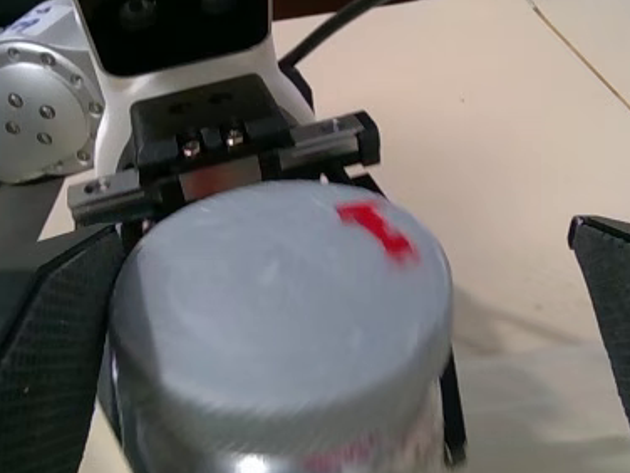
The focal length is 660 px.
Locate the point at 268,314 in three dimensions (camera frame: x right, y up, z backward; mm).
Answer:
(-6, -10, -87)

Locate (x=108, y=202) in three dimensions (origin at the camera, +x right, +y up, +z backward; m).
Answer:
(-0.043, 0.007, -0.137)

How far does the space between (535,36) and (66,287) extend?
0.550 meters

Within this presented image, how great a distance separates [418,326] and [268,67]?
104 millimetres

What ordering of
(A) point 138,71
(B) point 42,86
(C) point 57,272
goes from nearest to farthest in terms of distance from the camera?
(C) point 57,272, (A) point 138,71, (B) point 42,86

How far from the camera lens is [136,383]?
0.086 metres

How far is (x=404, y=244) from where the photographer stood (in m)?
0.098

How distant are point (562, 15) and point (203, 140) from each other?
52.3cm

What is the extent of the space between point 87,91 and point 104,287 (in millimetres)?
166

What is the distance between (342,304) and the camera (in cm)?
8.8

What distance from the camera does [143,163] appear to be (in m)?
0.137

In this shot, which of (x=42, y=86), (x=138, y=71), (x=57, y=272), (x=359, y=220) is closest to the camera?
(x=57, y=272)

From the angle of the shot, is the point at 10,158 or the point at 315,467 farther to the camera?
the point at 10,158

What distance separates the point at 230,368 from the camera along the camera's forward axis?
82 millimetres

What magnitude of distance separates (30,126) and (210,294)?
0.179m

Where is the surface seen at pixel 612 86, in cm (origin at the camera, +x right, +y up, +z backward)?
(21.4, 10.8, -47.1)

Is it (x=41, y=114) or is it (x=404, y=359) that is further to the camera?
(x=41, y=114)

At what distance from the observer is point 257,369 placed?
8.1 cm

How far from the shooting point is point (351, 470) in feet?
0.268

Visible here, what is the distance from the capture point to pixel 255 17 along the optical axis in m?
0.148

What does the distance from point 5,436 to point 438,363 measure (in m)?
0.052

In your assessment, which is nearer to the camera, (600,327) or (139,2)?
(600,327)

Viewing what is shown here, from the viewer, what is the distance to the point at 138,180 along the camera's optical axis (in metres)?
0.139
